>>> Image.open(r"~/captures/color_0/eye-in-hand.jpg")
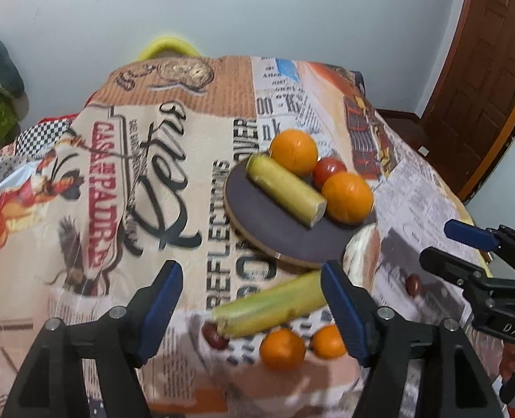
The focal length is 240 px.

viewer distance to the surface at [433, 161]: 150.0 centimeters
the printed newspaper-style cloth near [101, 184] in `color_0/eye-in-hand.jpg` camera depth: 26.0 centimeters
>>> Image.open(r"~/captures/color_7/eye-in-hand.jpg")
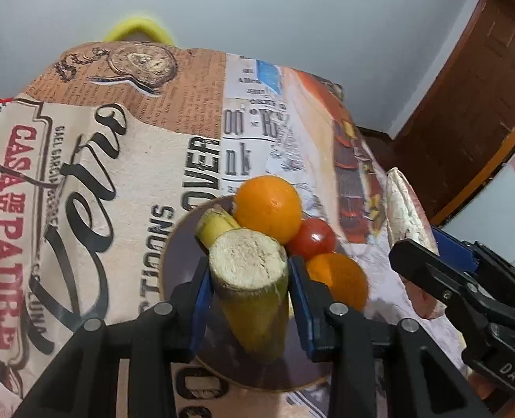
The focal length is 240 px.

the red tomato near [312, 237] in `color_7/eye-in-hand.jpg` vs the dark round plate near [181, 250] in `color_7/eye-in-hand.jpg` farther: the red tomato
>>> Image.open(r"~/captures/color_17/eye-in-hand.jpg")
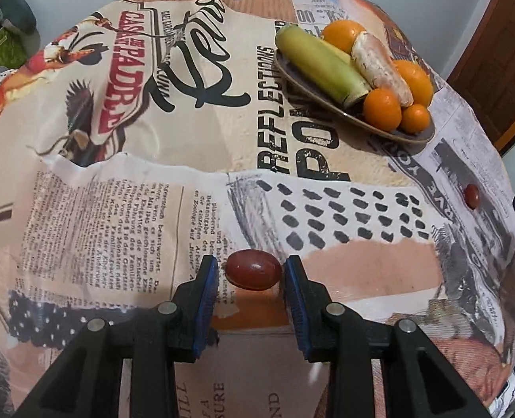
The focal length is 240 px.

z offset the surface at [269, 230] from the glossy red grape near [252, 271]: 2.8 centimeters
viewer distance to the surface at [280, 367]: 10.1 centimeters
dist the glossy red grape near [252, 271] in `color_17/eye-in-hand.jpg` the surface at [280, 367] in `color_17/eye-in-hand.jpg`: 5.2 centimeters
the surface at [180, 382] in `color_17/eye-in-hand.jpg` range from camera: 8.9 centimeters
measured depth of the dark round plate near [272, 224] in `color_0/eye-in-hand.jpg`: 27.1 centimeters
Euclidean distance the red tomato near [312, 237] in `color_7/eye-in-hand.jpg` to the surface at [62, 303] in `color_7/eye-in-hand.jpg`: 22.4 centimeters
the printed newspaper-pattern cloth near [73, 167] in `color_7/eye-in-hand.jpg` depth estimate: 18.4 centimeters
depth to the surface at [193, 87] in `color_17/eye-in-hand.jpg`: 19.4 centimeters
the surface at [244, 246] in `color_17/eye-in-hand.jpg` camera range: 13.7 centimeters
